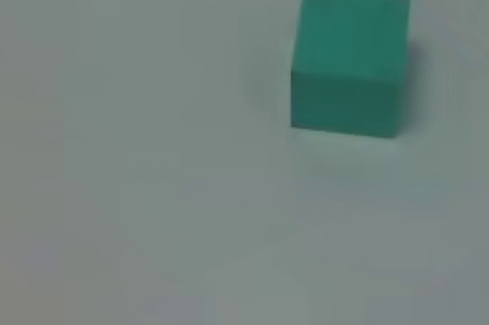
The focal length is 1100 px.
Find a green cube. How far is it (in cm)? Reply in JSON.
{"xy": [351, 57], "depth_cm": 38.9}
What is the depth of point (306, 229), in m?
0.392
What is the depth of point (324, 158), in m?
0.410
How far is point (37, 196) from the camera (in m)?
0.397
